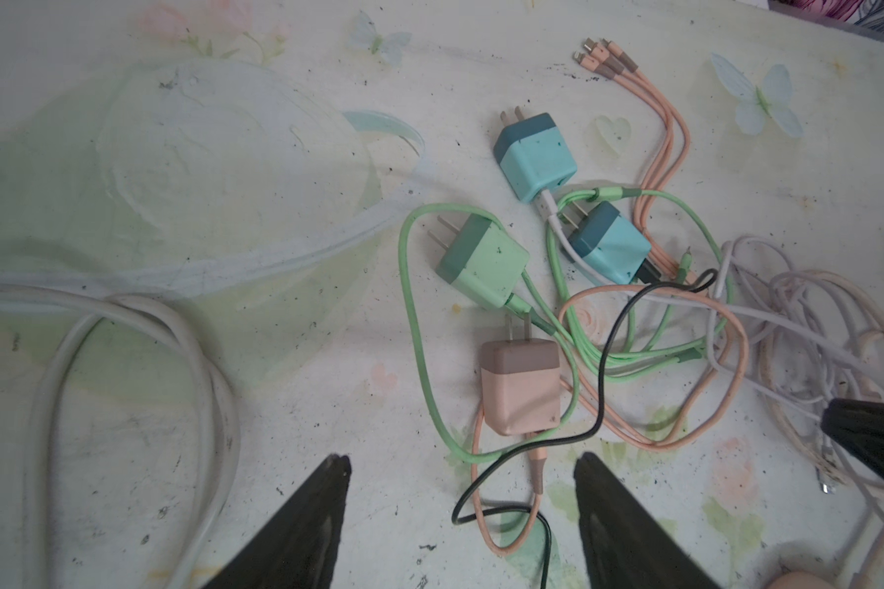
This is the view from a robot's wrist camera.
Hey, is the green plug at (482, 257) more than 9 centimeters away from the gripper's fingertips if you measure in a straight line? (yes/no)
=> Yes
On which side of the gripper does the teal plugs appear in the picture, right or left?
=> right
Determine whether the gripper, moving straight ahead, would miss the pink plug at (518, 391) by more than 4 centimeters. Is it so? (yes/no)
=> Yes
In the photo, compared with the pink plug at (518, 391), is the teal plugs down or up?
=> up
